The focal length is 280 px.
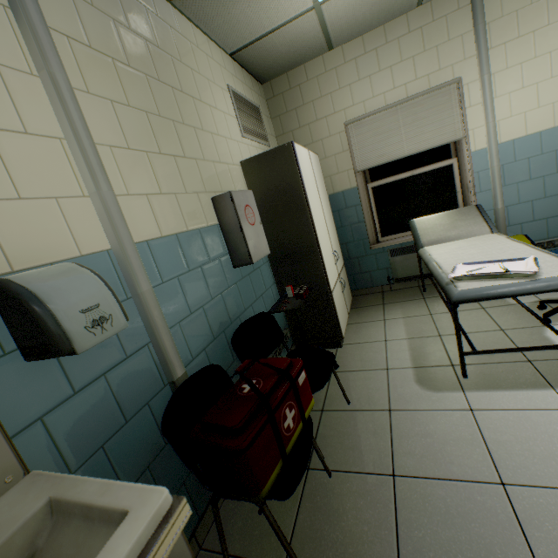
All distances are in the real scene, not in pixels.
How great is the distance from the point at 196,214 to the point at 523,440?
2.40 m

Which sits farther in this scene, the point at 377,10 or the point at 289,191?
the point at 377,10

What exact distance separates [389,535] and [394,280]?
10.4ft

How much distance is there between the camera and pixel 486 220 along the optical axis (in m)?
3.13

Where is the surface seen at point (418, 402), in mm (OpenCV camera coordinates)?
(1001, 882, 1995)

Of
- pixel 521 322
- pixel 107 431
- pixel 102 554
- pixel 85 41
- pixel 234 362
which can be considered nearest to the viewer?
pixel 102 554

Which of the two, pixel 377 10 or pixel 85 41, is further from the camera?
pixel 377 10

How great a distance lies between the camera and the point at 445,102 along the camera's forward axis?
3311 millimetres

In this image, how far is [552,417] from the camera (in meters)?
1.61

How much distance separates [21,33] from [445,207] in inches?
167

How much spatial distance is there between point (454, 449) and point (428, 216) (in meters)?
2.76

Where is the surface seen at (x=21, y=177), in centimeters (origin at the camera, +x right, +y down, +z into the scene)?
(-97, -38, 105)

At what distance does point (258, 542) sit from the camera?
1.42 meters

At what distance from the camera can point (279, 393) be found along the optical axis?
127cm

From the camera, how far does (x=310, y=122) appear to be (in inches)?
152

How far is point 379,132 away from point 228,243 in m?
2.71

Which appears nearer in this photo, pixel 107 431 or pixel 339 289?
pixel 107 431

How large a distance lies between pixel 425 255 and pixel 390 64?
2421 millimetres

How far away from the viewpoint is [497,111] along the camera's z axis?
322cm

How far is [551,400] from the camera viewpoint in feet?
5.63

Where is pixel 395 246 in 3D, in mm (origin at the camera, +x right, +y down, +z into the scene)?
(1670, -469, 4004)

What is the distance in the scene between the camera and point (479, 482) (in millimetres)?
1396

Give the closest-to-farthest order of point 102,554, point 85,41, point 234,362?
1. point 102,554
2. point 85,41
3. point 234,362
